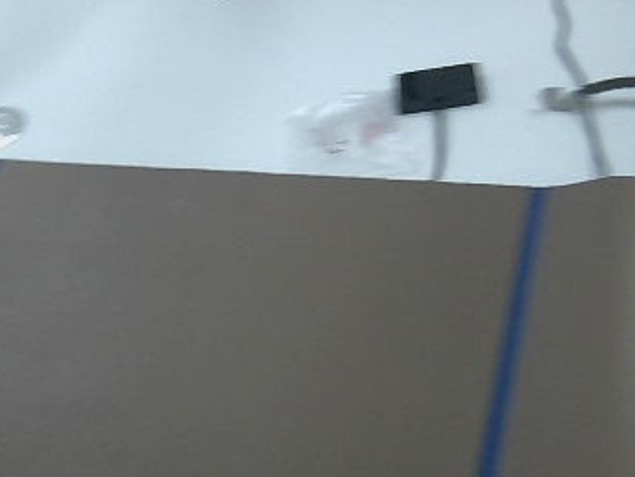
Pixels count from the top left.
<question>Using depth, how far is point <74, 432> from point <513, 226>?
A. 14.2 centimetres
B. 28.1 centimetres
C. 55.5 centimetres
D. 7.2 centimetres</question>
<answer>B</answer>
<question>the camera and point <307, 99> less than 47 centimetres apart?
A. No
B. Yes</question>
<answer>A</answer>
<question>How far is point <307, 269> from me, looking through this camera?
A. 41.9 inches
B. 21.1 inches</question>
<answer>B</answer>
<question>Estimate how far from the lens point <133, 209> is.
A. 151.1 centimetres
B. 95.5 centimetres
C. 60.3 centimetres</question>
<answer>C</answer>
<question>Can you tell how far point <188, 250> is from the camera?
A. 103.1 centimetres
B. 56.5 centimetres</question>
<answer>B</answer>
